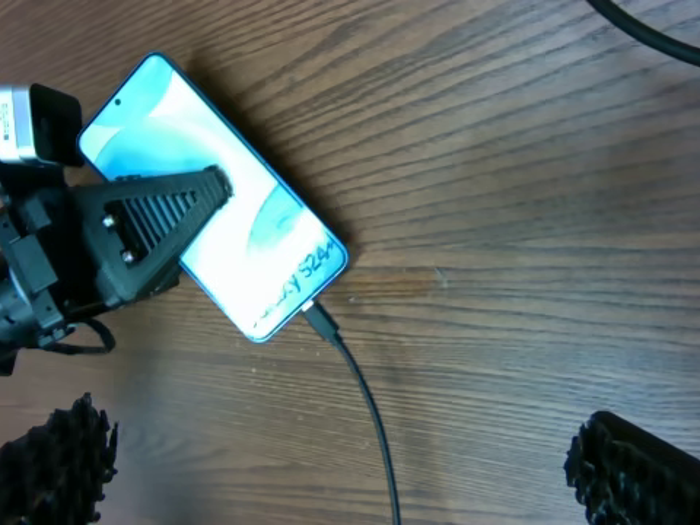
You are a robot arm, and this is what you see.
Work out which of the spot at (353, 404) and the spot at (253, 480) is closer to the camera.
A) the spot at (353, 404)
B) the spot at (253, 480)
A)
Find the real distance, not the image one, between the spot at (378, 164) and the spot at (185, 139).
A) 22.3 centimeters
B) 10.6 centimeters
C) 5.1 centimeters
B)
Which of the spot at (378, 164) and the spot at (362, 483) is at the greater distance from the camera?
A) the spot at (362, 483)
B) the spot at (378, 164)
A)
